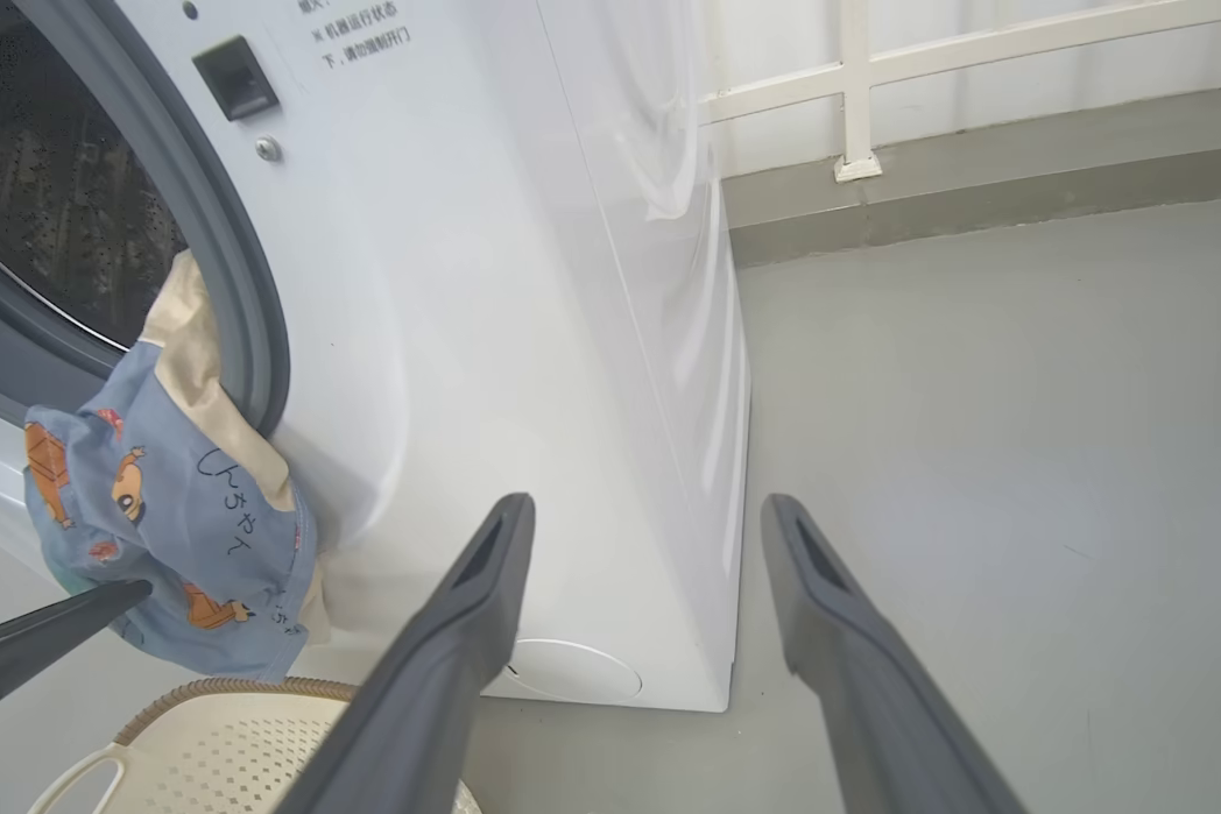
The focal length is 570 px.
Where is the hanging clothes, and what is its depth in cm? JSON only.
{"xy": [162, 500], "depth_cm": 26.4}
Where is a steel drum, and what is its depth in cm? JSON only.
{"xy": [36, 174], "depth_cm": 44.5}
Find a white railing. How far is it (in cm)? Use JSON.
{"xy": [849, 106], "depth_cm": 83.5}
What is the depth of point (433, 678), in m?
0.066
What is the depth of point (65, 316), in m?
0.391
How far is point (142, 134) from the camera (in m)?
0.198
